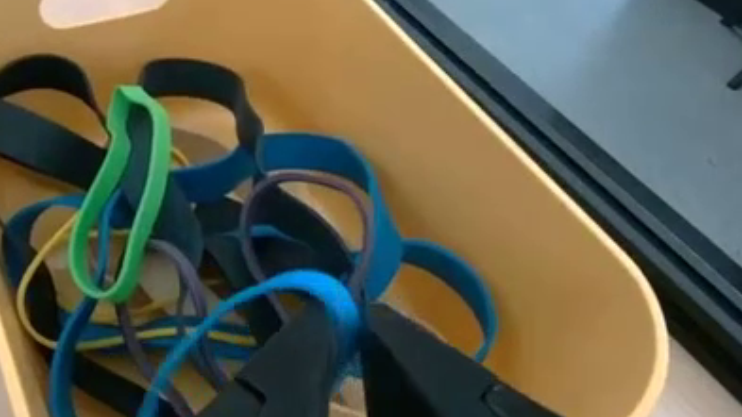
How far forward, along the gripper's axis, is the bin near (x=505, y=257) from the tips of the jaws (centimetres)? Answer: That'd be 7 centimetres.
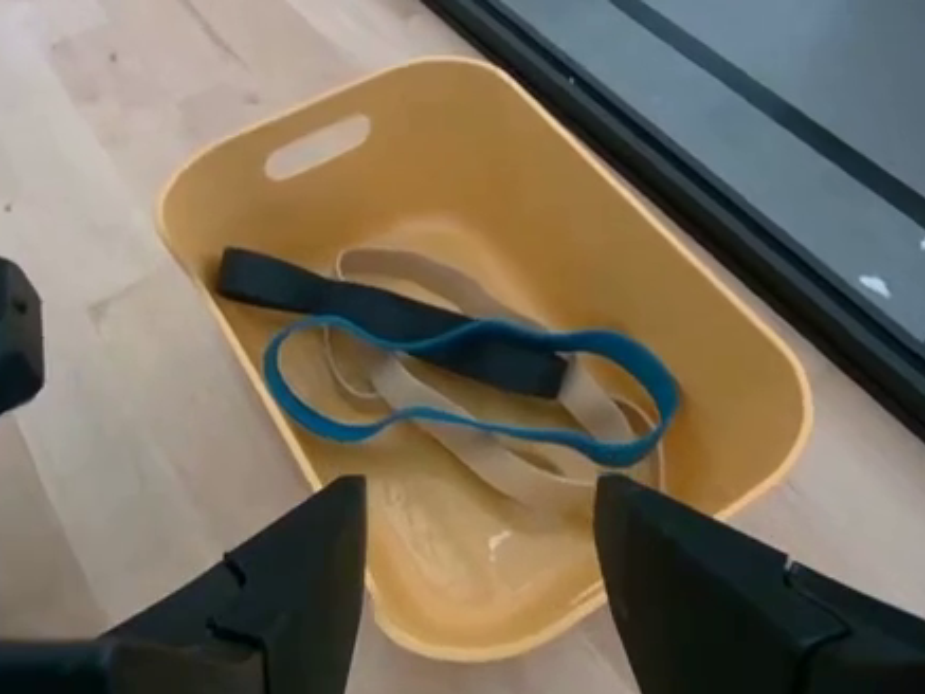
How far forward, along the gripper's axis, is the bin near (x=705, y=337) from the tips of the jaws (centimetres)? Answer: That'd be 12 centimetres.
